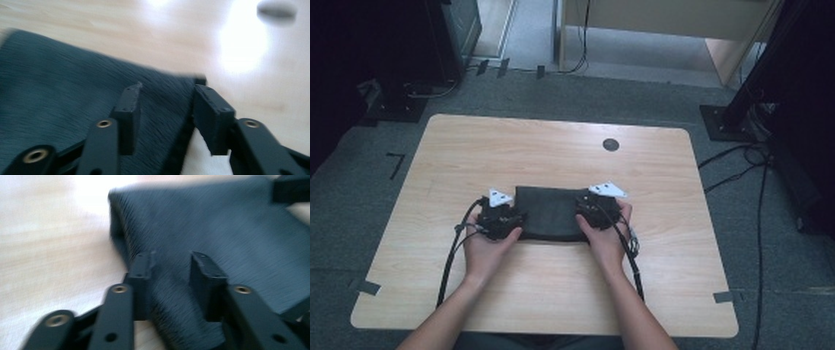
From the camera's viewpoint, the farther of the surface at 209,332 and the ribbed cloth at 227,230 is the ribbed cloth at 227,230.
Between the surface at 21,188 and the surface at 277,275, the one more in the foreground is the surface at 277,275.
The surface at 265,251 appears at a camera distance of 14.6 cm.
The distance from the camera to the surface at 257,217 is 16.7 cm.
Looking through the camera, the surface at 23,318 is about 10.1 cm away.
